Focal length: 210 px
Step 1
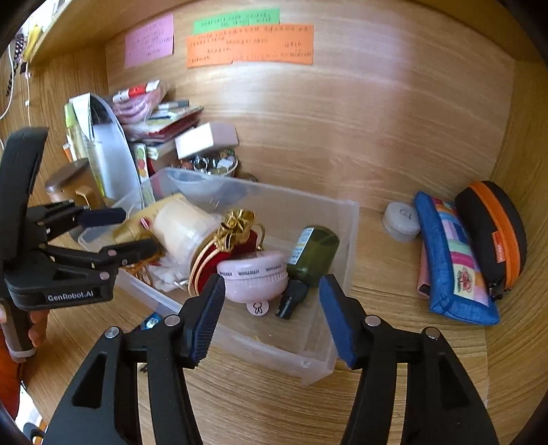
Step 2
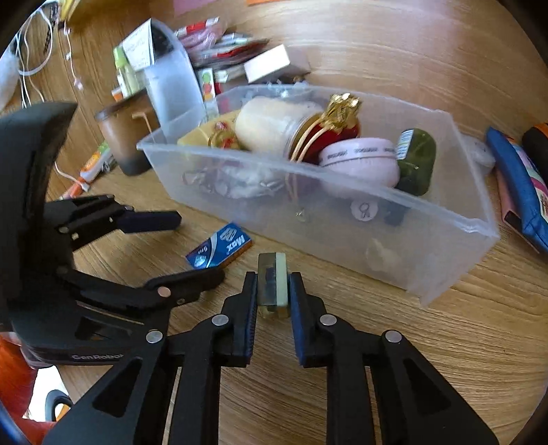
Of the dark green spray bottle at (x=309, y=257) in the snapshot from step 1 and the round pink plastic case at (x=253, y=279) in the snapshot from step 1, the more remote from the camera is the dark green spray bottle.
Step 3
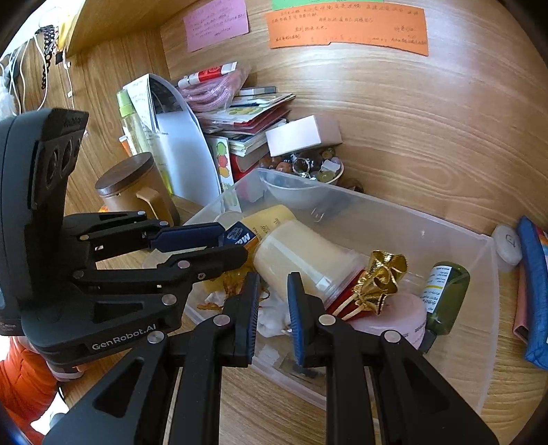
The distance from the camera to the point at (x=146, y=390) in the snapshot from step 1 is 11.7 cm.
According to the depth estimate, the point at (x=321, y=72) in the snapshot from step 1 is 23.0 cm from the camera.
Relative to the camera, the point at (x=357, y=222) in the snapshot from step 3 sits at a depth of 19.6 cm.
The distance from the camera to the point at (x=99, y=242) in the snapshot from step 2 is 18.4 cm.
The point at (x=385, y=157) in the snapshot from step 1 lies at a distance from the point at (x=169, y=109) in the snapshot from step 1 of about 33.8 cm.
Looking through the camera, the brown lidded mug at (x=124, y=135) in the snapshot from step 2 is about 21.4 cm away.
